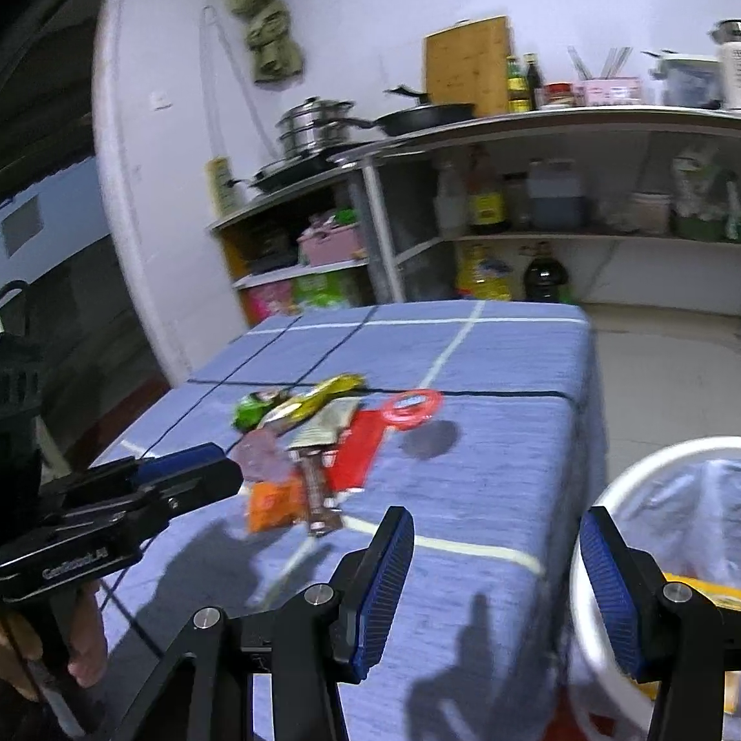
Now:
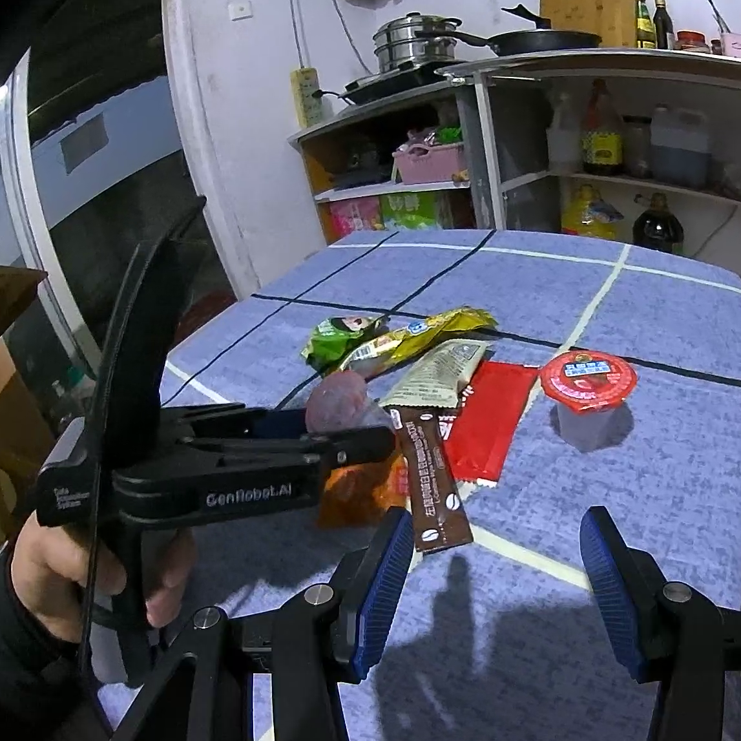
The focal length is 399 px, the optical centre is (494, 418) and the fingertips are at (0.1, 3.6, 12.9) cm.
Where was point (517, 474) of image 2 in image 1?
[375, 481]
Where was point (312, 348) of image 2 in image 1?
[237, 416]
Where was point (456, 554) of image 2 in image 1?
[335, 535]
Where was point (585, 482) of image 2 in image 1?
[420, 479]
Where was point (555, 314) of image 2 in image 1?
[415, 368]
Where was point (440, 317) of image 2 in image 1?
[325, 383]
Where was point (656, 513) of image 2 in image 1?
[469, 492]
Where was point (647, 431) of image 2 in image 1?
[469, 439]
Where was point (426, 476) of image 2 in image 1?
[314, 490]
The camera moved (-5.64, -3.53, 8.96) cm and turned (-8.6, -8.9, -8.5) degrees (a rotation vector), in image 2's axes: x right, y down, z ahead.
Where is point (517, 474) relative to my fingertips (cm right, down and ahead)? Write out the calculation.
Same point in image 1: (375, 481)
Lens distortion: too large to triangulate
Estimated depth ≈ 20.0 cm
Right of the camera = (x − centre x) × depth ÷ focal length = (517 − 494) × 20.0 ÷ 399 = 1.2 cm
Down from the camera = (y − centre y) × depth ÷ focal length = (474 − 418) × 20.0 ÷ 399 = 2.8 cm
Offset = (right, down, depth) − fingertips = (1.2, 2.8, 20.0) − (0.1, 3.6, 12.9) = (1.1, -0.8, 7.1) cm
Would the fingertips close on that exact spot? no
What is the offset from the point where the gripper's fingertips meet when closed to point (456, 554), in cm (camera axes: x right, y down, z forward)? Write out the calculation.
Same point in image 1: (335, 535)
Lens distortion: large, but it mostly cancels out here
Corrected for the turn = (335, 535) rotated by (8.6, 8.9, 8.5) degrees = (396, 450)
Disparity in y = 450 − 554 = -104 px
Pixels from centre = 450 − 418 = 32 px
Depth = (focal length × move down − pixels from centre × move ahead) ÷ disparity = (399 × (-3.53) − 32 × 8.96) ÷ (-104) = (-1408.47 − 286.72) ÷ (-104) = -1695.19 ÷ (-104) = 16.3 cm
Right of the camera ≈ -1.6 cm
Down from the camera ≈ 5.8 cm
Offset = (right, down, depth) − fingertips = (-1.6, 5.8, 16.3) − (0.1, 3.6, 12.9) = (-1.7, 2.2, 3.4) cm
Would the fingertips close on that exact spot? no
